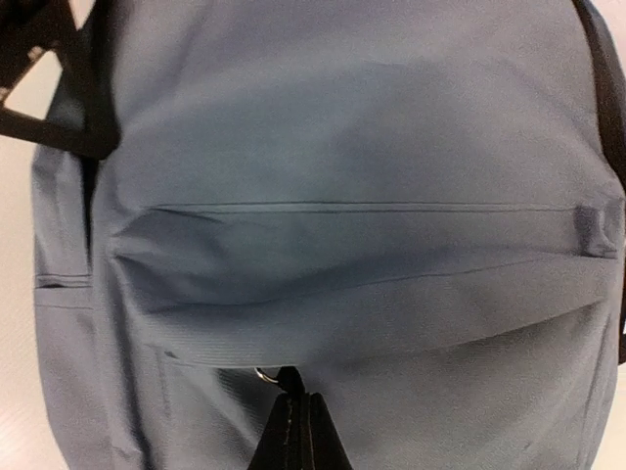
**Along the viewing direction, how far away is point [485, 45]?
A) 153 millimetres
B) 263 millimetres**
A

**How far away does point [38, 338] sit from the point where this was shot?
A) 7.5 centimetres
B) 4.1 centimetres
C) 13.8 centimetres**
C

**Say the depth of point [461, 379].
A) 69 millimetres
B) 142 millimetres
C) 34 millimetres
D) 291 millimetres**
B

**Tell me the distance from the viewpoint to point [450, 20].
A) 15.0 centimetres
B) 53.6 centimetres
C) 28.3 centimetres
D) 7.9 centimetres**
A

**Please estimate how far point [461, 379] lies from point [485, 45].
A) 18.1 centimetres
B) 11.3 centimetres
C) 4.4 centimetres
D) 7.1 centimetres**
A

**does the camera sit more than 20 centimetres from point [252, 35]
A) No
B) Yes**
A

